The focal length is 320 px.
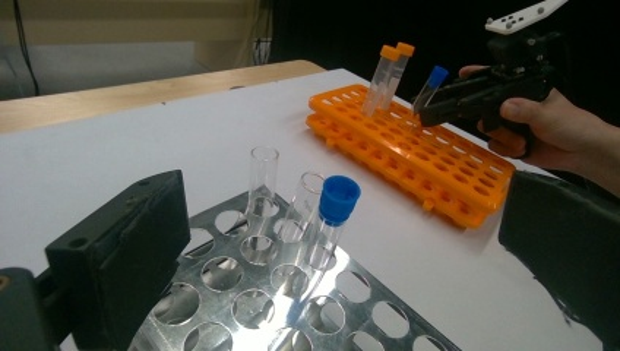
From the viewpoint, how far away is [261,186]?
0.180 m

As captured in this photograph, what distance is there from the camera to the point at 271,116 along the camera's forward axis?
440 mm

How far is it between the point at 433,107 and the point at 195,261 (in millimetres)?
305

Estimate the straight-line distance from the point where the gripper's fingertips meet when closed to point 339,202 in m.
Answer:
0.021

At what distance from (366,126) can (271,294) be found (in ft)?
0.887

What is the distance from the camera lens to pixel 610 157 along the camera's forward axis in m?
0.329

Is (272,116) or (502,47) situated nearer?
(502,47)

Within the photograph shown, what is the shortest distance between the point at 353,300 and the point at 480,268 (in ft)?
0.660

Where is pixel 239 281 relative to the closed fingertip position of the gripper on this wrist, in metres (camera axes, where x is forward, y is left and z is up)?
(0.039, 0.043, -0.048)

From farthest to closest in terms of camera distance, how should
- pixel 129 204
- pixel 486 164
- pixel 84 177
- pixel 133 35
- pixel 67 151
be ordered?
pixel 133 35 > pixel 486 164 > pixel 67 151 > pixel 84 177 > pixel 129 204

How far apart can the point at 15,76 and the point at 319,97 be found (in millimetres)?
1397

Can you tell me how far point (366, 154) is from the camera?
1.228 feet

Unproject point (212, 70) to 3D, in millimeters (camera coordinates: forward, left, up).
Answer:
(2041, 626, 675)

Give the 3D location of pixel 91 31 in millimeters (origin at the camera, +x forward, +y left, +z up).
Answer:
(1287, 894, 590)

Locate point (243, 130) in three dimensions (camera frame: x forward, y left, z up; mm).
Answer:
(395, 82, 56)

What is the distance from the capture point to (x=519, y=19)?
0.312 m

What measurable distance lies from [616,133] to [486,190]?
5.92 inches

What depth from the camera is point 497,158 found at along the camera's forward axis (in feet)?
1.263

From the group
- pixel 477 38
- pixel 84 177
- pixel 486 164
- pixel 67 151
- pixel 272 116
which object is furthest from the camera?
pixel 477 38

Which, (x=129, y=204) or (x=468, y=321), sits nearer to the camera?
(x=129, y=204)

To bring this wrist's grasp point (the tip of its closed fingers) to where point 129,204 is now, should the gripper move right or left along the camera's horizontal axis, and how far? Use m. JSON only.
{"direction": "left", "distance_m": 0.050}

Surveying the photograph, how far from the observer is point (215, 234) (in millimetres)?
168

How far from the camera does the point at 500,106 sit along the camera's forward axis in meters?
0.334

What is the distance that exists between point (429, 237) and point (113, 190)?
0.296 m

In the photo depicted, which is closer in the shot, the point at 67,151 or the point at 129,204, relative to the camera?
the point at 129,204

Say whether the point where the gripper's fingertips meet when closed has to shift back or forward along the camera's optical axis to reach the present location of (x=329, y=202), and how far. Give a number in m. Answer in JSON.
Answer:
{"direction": "forward", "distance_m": 0.021}

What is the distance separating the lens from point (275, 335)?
13.5 centimetres
